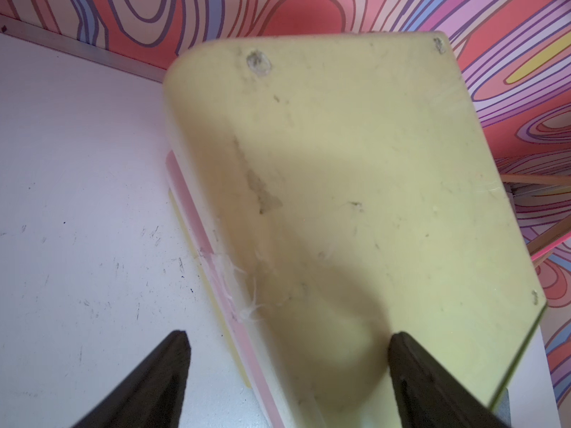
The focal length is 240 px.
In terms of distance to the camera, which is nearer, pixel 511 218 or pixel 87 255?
pixel 511 218

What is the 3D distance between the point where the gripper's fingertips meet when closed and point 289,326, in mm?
23

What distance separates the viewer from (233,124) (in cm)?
8.4

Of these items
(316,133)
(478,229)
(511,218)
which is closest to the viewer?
(316,133)

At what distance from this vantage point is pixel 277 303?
0.079 metres

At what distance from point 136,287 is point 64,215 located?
95 millimetres

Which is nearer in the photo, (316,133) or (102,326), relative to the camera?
(316,133)

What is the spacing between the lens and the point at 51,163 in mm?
248

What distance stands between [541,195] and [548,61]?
20.03 inches

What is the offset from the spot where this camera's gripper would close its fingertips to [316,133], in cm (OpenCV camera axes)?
(1.0, -8.1, 0.3)

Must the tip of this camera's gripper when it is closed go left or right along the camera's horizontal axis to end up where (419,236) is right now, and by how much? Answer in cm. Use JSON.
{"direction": "right", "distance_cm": 6.1}

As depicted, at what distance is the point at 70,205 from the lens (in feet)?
0.813

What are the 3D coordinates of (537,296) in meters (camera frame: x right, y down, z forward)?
(0.171, 0.053, 0.157)

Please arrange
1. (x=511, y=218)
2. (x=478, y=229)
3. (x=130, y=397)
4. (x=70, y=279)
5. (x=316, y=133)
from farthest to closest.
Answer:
(x=70, y=279) → (x=511, y=218) → (x=478, y=229) → (x=316, y=133) → (x=130, y=397)

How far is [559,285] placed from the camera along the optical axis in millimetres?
588

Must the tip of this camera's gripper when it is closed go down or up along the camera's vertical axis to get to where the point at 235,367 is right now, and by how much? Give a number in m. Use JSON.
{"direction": "down", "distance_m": 0.114}

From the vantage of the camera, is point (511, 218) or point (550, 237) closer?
point (511, 218)

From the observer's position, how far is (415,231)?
11.2cm

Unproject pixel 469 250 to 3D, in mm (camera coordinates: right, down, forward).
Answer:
(103, 19, 130)

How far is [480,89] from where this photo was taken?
360 millimetres

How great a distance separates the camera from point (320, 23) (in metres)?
0.272

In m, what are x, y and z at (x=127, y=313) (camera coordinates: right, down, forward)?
(-0.159, 0.094, 0.248)

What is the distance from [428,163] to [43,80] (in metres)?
0.373

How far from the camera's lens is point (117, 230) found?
25.9 cm

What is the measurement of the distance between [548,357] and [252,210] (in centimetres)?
92.3

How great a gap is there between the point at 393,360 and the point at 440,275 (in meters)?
0.048
